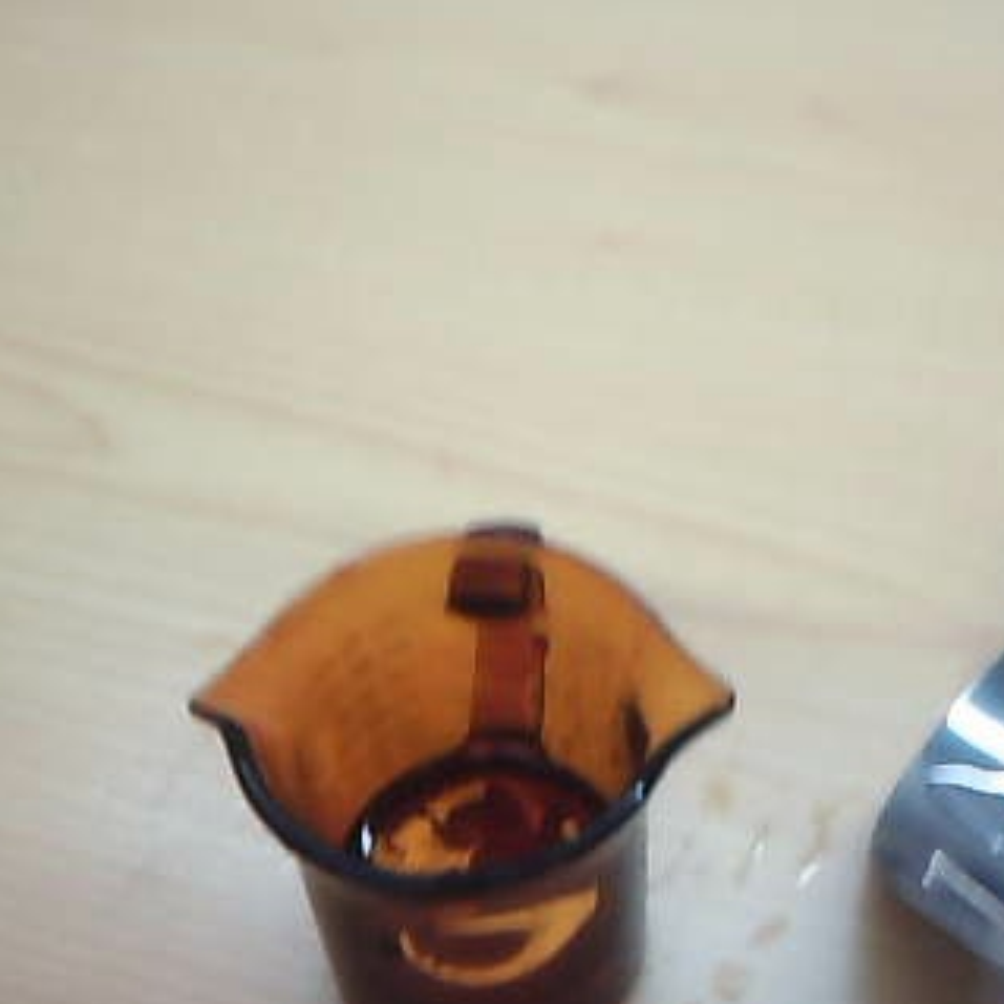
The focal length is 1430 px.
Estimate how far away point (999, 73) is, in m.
0.432
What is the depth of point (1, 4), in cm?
49.5
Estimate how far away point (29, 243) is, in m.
0.383
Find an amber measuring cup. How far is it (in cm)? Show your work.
Pixel: (457, 722)
Edge pixels: (293, 604), (640, 952)
Size in pixels = √((640 - 293)² + (952 - 604)²) = 491 px
Actual size ≈ 7.3 cm
Distance from the camera = focal length · actual size / size in pixels = 1430 · 7.3 / 491 = 21.3 cm
